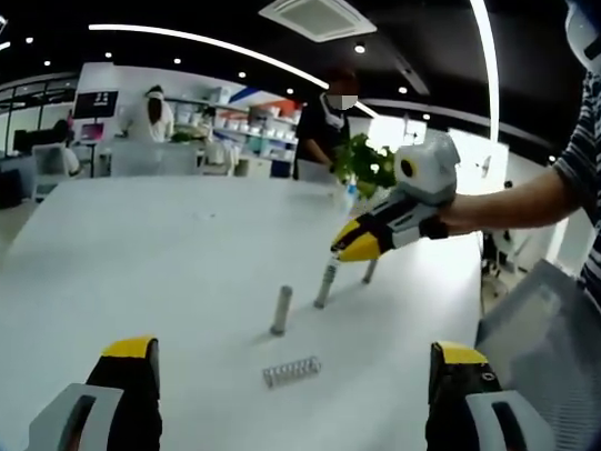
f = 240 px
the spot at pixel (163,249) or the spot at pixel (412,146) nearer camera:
the spot at pixel (412,146)
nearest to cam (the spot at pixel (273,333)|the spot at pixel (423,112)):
the spot at pixel (273,333)
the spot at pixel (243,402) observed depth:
14.5 centimeters
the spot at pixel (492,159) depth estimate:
336.0 centimeters
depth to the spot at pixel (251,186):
104.7 centimeters
